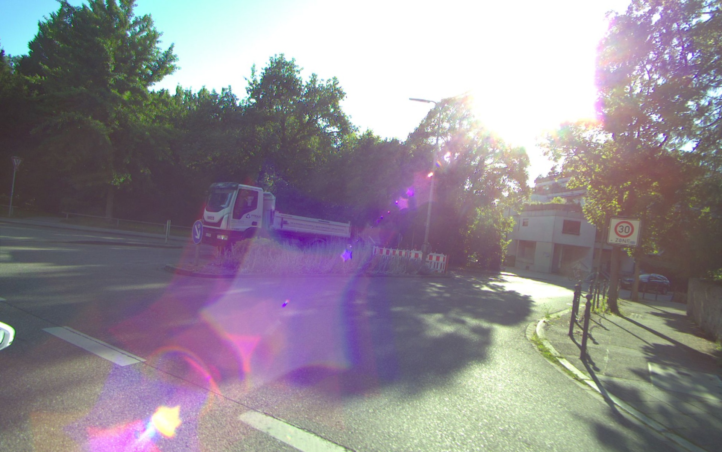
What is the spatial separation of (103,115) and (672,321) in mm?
29608

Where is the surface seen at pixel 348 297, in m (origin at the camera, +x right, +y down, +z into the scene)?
(-0.35, 1.45, 9.08)

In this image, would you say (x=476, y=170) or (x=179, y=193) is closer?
(x=476, y=170)

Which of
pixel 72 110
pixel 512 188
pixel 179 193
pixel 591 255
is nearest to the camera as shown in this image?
pixel 72 110

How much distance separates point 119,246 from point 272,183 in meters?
12.3

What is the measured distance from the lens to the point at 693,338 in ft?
30.7

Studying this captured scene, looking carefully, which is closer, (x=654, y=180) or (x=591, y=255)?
(x=654, y=180)

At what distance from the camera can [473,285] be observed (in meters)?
17.1

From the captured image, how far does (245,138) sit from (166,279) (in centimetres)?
1796

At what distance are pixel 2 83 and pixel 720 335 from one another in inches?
1331

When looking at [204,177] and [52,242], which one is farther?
[204,177]

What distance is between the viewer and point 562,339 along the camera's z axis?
7593 millimetres

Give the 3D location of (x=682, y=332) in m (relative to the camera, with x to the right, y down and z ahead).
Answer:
(8.99, 2.58, 10.43)

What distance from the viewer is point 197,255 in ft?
48.4

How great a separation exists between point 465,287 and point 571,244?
29.7 meters

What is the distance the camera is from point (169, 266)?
9523mm

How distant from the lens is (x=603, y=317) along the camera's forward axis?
38.5 ft

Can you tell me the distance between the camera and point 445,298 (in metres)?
11.5

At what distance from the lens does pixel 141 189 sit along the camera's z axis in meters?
28.4

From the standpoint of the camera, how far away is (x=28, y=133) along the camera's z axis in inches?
818

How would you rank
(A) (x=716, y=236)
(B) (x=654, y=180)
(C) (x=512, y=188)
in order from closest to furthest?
(B) (x=654, y=180) → (A) (x=716, y=236) → (C) (x=512, y=188)

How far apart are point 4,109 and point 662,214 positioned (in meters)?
30.9

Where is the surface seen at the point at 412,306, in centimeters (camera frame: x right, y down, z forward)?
(123, 167, 921)
